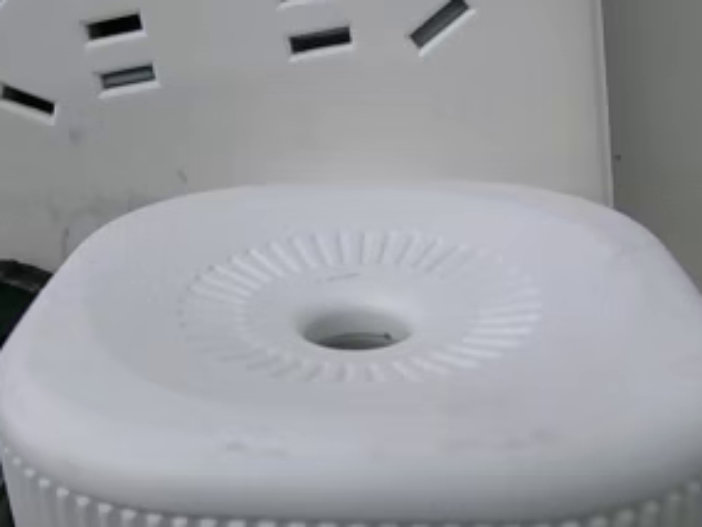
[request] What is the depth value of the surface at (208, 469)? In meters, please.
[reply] Approximately 0.059 m.
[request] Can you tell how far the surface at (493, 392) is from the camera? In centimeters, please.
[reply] The depth is 6.5 cm.
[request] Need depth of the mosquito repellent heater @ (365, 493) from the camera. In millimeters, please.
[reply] That's 58 mm.
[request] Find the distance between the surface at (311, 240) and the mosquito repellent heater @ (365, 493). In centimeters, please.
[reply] Just about 3.9 cm.
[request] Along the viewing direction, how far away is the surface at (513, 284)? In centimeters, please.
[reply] 8.3 cm from the camera.
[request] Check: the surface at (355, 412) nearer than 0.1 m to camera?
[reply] yes
